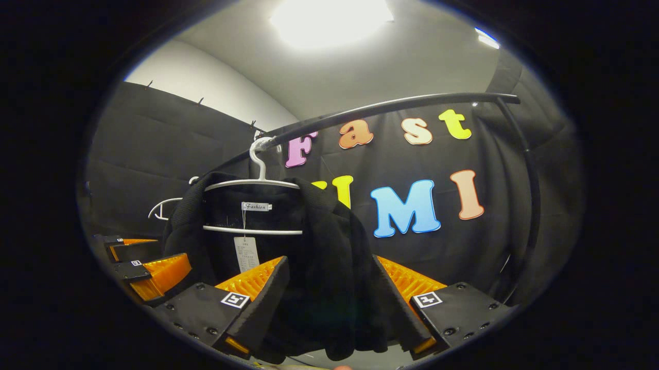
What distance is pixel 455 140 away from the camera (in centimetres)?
72.7

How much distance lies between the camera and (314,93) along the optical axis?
86.35 inches

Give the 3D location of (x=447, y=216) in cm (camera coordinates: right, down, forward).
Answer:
(57.0, 15.1, 65.8)

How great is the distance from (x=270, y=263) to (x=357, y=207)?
2.454ft

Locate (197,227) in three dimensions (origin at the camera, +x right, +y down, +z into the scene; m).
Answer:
(-0.202, 0.066, 0.185)

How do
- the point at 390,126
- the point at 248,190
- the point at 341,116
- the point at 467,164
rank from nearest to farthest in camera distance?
1. the point at 341,116
2. the point at 248,190
3. the point at 467,164
4. the point at 390,126

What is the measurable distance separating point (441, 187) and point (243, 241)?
856 mm

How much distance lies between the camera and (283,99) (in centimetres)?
233.3

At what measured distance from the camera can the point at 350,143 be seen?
0.988m

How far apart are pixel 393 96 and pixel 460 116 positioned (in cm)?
179.0

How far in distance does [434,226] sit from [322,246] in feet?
2.240

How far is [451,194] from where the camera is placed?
67.5cm

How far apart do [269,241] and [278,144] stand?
191 mm

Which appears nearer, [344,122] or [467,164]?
[344,122]

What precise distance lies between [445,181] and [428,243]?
1.192 ft

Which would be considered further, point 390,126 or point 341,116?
point 390,126

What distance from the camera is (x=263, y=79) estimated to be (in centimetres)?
183.4

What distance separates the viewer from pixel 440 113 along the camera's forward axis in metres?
0.812

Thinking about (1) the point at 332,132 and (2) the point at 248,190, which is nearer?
(2) the point at 248,190

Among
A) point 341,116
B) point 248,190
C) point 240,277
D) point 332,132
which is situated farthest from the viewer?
point 332,132

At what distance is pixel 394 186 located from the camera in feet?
2.649

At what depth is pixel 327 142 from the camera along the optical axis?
1.051 meters

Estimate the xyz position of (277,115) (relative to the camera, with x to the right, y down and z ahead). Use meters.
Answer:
(-0.881, -1.378, 2.398)
